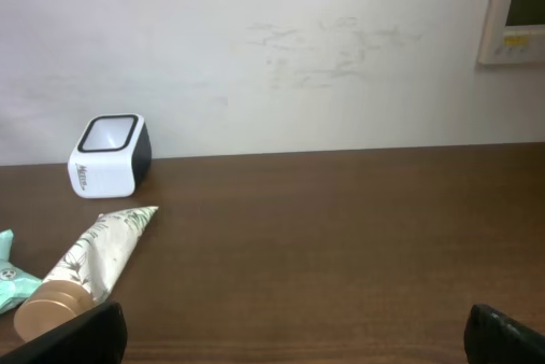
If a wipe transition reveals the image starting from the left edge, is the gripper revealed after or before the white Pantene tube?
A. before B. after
B
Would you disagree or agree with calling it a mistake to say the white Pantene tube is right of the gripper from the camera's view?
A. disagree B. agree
B
